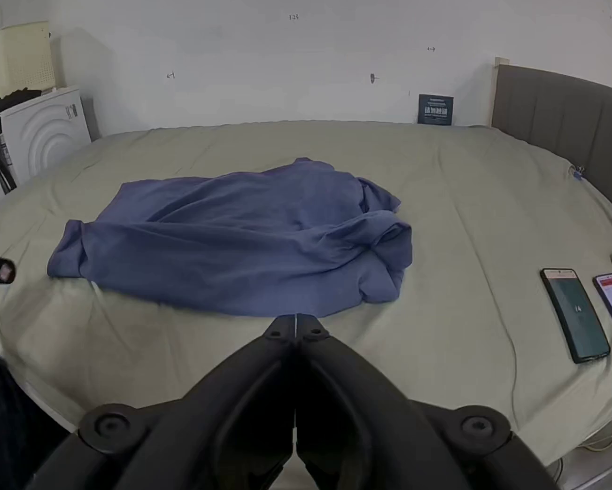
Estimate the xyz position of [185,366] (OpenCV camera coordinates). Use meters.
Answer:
(-0.120, 0.128, 0.240)

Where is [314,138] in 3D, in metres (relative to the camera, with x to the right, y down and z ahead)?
(0.029, -0.341, 0.808)

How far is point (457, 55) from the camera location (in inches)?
33.91

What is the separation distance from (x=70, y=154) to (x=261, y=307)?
1.29m

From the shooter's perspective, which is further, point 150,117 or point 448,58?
point 150,117

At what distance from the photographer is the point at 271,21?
2.828 ft

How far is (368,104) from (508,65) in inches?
26.88

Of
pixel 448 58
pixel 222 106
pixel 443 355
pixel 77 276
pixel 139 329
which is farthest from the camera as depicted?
pixel 222 106

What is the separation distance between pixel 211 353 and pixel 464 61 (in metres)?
1.39

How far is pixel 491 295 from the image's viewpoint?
0.29 meters

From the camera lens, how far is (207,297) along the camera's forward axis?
0.993 ft

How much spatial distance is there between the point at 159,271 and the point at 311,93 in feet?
3.44

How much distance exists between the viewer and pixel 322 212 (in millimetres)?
411

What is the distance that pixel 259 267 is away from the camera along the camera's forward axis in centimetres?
33.3

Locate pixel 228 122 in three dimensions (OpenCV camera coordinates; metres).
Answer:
(-0.381, -0.592, 1.170)

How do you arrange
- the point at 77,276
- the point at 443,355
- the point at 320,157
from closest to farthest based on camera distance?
the point at 443,355
the point at 77,276
the point at 320,157

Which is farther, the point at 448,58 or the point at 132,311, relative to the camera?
the point at 448,58

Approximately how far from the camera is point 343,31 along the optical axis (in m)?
0.87

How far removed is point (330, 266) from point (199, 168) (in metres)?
0.47

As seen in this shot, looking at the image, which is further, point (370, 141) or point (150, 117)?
point (150, 117)

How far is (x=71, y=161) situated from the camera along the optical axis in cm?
78.9

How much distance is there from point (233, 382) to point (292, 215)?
1.186ft

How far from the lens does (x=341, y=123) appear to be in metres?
0.99
